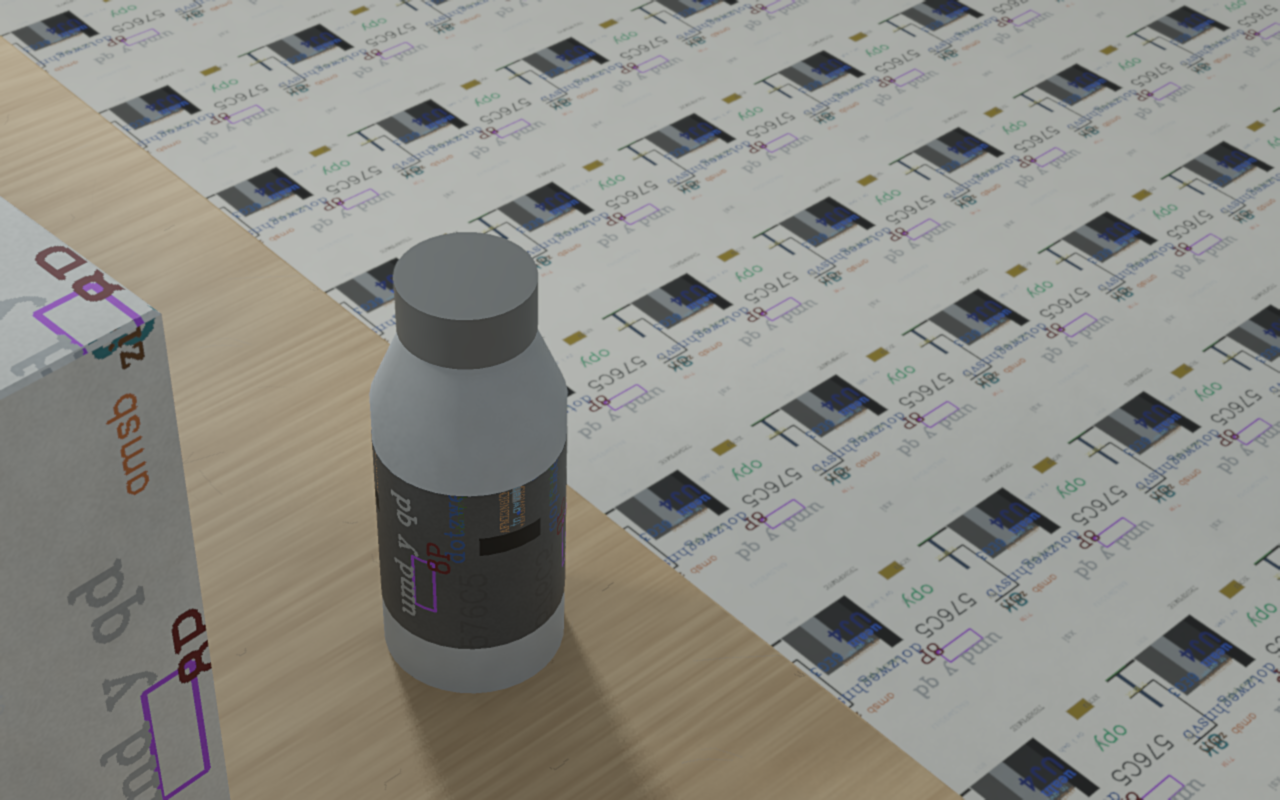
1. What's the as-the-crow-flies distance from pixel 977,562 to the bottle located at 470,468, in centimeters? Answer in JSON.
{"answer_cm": 99}
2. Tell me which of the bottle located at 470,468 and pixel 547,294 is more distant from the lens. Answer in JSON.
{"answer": "pixel 547,294"}
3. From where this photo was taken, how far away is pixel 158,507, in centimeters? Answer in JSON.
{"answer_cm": 31}
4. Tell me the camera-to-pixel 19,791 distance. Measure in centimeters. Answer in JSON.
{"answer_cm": 32}
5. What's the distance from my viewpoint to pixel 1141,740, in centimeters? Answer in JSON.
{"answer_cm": 129}
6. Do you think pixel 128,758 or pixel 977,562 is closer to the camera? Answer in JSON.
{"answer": "pixel 128,758"}
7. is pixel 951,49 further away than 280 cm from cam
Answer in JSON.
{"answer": false}
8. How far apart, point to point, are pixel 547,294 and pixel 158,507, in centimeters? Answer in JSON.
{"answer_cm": 129}
